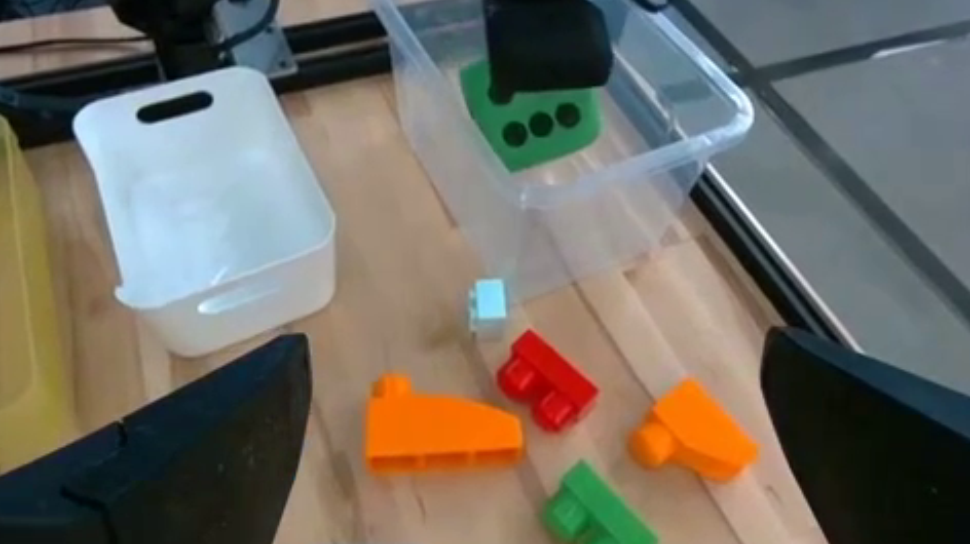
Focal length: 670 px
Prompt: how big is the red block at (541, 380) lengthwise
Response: Approx. 60 millimetres.

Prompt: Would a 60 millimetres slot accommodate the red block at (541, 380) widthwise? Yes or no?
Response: Yes.

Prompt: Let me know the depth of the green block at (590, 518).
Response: Approx. 390 millimetres.

